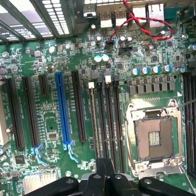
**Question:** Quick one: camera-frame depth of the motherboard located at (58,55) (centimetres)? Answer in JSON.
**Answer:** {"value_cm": 21.3}

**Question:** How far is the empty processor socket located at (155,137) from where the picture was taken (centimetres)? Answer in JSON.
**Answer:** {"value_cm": 23.2}

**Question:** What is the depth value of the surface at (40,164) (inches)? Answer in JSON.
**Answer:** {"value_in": 8.8}

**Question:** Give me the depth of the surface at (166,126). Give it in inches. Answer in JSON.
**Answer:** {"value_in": 9.1}

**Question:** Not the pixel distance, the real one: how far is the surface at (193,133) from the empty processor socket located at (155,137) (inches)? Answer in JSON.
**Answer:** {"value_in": 2.1}

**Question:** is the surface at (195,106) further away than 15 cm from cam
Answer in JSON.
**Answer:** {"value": true}

